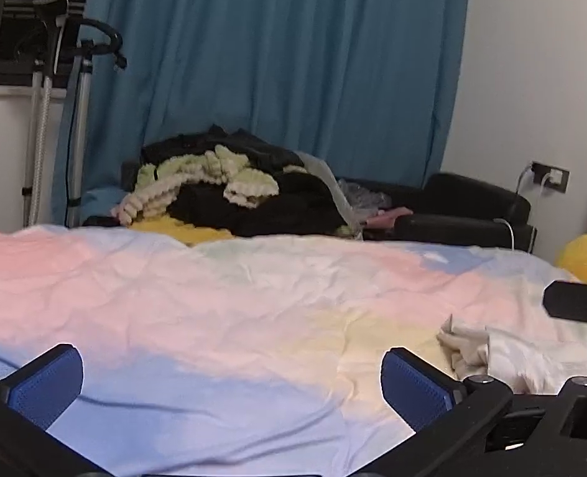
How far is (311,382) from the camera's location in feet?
1.397

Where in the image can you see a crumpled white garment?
(565, 369)

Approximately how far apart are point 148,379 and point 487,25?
2127 millimetres

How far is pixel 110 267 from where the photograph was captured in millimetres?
588

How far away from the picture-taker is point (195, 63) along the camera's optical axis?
1622mm

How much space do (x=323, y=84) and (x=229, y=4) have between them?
0.499 metres

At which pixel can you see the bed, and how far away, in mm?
(173, 294), 555 mm

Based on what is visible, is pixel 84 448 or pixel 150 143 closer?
pixel 84 448

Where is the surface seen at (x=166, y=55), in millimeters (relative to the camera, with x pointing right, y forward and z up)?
(-442, 1547, 665)

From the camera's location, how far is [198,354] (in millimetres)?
431

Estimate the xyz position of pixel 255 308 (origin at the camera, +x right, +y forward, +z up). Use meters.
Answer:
(-0.046, 0.580, -0.088)

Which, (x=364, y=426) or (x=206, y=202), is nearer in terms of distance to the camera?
(x=364, y=426)

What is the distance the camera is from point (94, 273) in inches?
21.73

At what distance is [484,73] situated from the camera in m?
1.913

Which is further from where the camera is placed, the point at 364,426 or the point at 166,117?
the point at 166,117

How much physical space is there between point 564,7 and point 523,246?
0.970 m

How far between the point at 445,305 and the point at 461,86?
1686 mm

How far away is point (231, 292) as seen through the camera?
606 mm

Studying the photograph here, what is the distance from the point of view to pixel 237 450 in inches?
12.29
